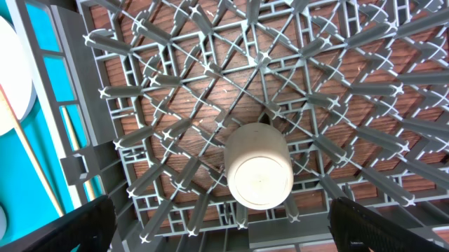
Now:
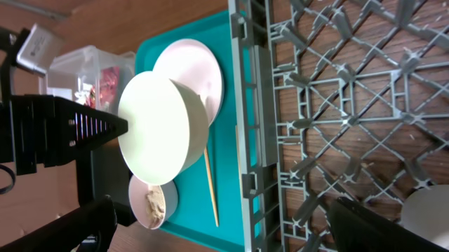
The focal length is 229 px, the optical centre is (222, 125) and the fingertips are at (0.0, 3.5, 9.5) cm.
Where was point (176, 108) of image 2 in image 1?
out of view
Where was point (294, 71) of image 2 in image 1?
[112, 37]
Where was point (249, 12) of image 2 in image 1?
out of view
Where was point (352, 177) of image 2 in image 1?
[179, 137]
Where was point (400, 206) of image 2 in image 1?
[224, 151]
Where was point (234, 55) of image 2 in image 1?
[12, 14]
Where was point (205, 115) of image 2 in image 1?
out of view
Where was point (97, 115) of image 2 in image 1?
out of view
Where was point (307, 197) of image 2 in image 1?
[151, 167]
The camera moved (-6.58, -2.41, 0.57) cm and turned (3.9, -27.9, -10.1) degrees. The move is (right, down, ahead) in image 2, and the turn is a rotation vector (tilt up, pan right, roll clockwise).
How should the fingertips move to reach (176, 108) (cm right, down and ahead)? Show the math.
Same point in image 1: out of view, so can't triangulate
Depth ≈ 26.4 cm
Right of the camera = (x - centre x) × depth / focal length = (176 - 222) × 26.4 / 229 = -5.3 cm
Down from the camera = (y - centre y) × depth / focal length = (108 - 125) × 26.4 / 229 = -2.0 cm
From the fingertips = (right, down, depth) - fingertips = (-5.3, -2.0, 26.4) - (0.0, 3.5, 9.5) = (-5.3, -5.5, 16.9) cm
Is that point where the fingertips would close? no
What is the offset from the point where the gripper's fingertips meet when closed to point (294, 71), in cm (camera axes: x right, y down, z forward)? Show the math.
Same point in image 1: (112, 37)
Lens distortion: small
Without the rotation = (112, 37) rotated by (-3.9, 27.9, 10.1) degrees = (245, 55)
Shift in x = 245 - 294 = -49 px
Pixels from centre = 245 - 222 = 23 px
Depth = (focal length × move right - pixels from centre × move ahead) / shift = (229 × (-6.58) - 23 × 0.57) / (-49) = (-1506.82 - 13.11) / (-49) = -1519.93 / (-49) = 31.0 cm
Right of the camera = (x - centre x) × depth / focal length = (294 - 222) × 31.0 / 229 = 9.7 cm
Down from the camera = (y - centre y) × depth / focal length = (71 - 125) × 31.0 / 229 = -7.3 cm
From the fingertips = (right, down, depth) - fingertips = (9.7, -7.3, 31.0) - (0.0, 3.5, 9.5) = (9.7, -10.8, 21.5) cm
Is that point where the fingertips would close? no
